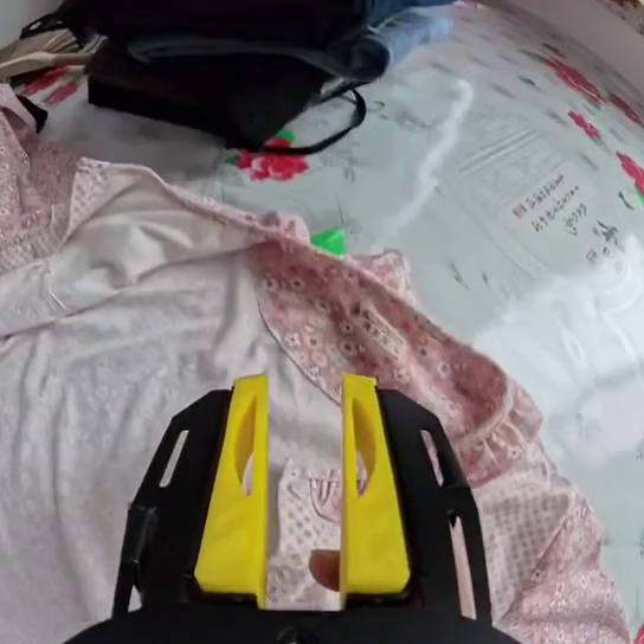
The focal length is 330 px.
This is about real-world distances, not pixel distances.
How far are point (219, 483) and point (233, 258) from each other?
0.243 m

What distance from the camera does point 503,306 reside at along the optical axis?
317mm

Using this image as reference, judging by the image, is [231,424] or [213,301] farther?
[213,301]

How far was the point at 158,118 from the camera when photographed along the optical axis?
1.248ft

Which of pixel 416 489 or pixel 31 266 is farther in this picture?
pixel 31 266

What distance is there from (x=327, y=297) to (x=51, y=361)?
257mm

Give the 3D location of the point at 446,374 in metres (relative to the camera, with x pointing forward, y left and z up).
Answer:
(0.260, -0.103, -0.040)

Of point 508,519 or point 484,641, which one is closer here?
point 484,641

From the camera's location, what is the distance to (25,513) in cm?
18.4

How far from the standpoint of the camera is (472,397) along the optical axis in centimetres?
24.9

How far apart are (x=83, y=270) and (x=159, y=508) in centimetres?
28.9

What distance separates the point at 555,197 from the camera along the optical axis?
40.6 centimetres

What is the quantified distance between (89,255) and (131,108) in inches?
10.75

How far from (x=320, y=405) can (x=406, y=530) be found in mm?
191

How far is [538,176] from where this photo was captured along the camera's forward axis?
0.417 meters

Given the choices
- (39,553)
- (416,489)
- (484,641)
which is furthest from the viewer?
(39,553)

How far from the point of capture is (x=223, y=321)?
0.268 meters

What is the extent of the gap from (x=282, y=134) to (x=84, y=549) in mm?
482

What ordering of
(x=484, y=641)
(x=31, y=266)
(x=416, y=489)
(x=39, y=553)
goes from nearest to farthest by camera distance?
1. (x=484, y=641)
2. (x=416, y=489)
3. (x=39, y=553)
4. (x=31, y=266)

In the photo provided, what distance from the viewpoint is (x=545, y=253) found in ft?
1.171

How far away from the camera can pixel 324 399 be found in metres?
0.253

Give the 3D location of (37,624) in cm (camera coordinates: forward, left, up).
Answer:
(14.1, 26.3, -26.6)

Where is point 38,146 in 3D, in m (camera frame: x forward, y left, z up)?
(0.351, 0.404, 0.291)
